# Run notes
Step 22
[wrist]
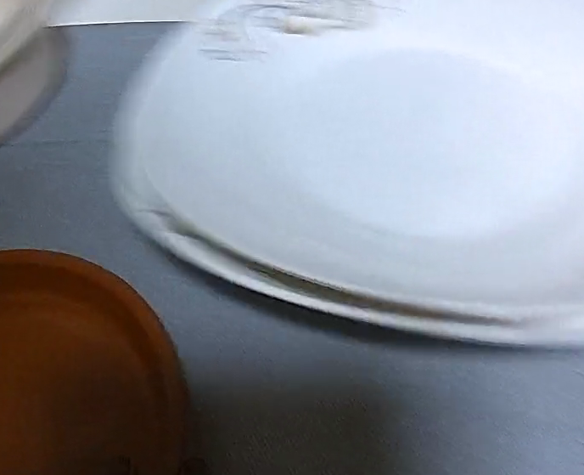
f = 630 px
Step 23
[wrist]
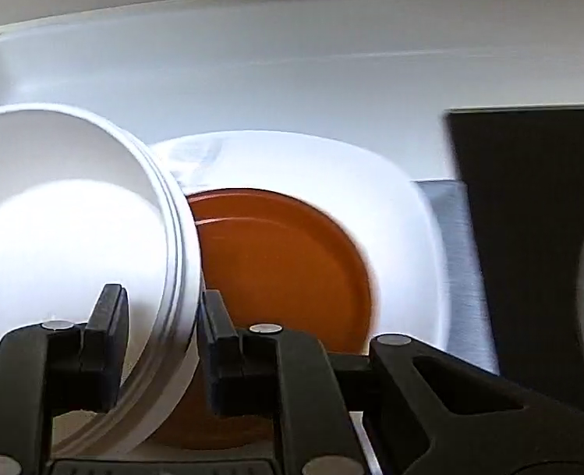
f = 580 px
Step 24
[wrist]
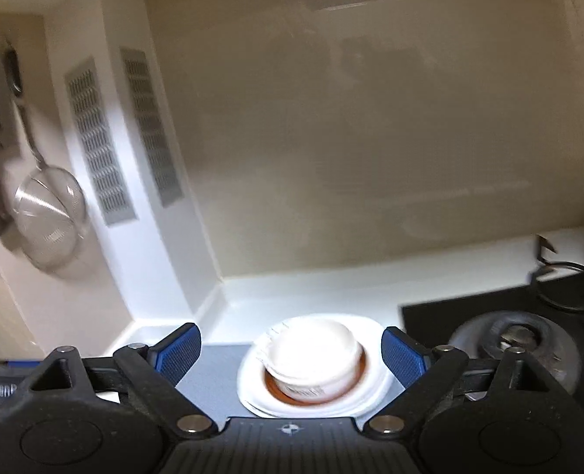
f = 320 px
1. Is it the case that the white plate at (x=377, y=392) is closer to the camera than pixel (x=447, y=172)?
Yes.
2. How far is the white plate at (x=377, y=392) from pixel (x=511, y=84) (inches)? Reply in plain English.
Going straight from the white plate at (x=377, y=392) to pixel (x=511, y=84) covers 22.8 inches.
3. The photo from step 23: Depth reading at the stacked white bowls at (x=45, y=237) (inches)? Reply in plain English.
The stacked white bowls at (x=45, y=237) sits 6.6 inches from the camera.
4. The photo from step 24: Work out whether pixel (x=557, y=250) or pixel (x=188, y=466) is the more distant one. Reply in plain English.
Of pixel (x=557, y=250) and pixel (x=188, y=466), the camera is farther from pixel (x=557, y=250).
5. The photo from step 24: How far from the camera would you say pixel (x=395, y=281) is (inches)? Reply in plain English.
Along the camera's viewing axis, pixel (x=395, y=281) is 24.8 inches out.
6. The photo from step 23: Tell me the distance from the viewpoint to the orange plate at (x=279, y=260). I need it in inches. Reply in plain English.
The orange plate at (x=279, y=260) is at a depth of 12.3 inches.
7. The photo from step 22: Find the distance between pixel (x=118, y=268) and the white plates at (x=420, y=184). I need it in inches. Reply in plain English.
The direct distance between pixel (x=118, y=268) and the white plates at (x=420, y=184) works out to 4.5 inches.
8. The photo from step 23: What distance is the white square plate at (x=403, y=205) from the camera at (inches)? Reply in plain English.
The z-distance from the camera to the white square plate at (x=403, y=205) is 11.9 inches.
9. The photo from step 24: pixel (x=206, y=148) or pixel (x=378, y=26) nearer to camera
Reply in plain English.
In the depth comparison of pixel (x=206, y=148) and pixel (x=378, y=26), the closer one is pixel (x=378, y=26).
